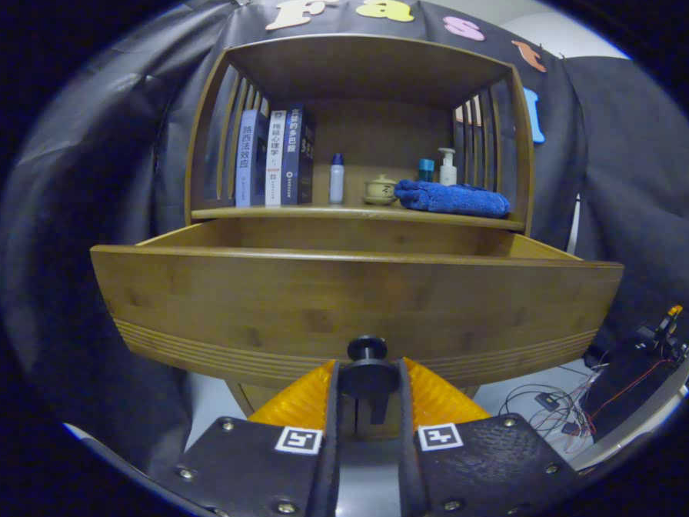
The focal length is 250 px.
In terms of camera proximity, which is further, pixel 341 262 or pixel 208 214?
pixel 208 214

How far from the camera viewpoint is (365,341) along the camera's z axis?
0.457ft

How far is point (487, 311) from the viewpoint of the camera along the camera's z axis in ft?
0.469

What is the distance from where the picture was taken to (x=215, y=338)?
0.156m

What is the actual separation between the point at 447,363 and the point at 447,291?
0.221ft

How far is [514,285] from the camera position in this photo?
0.452 feet

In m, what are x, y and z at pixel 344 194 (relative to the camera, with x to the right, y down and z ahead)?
(-0.001, -0.198, 0.658)

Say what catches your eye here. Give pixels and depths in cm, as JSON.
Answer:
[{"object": "wooden drawer", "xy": [356, 304], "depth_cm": 14.3}, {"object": "white pump bottle", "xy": [447, 168], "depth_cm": 56.4}, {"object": "small white-blue bottle", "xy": [337, 179], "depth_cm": 54.9}, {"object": "countertop", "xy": [302, 212], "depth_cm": 33.1}, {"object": "folded blue towel", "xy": [453, 197], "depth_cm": 35.6}, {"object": "small lidded pot", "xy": [380, 191], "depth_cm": 55.1}]

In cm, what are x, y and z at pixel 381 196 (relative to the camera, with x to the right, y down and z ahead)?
(8.1, -16.3, 55.5)

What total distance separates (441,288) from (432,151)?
2.113ft

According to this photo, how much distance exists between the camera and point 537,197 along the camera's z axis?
68.5cm

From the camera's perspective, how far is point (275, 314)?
148mm

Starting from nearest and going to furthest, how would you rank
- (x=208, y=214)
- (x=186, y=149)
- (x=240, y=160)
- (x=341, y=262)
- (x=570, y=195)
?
(x=341, y=262) → (x=208, y=214) → (x=240, y=160) → (x=186, y=149) → (x=570, y=195)

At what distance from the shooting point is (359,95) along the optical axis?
54.7cm

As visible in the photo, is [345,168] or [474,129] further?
[345,168]

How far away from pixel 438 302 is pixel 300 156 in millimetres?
467

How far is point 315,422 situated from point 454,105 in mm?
803

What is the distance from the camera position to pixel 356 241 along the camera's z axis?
16.16 inches
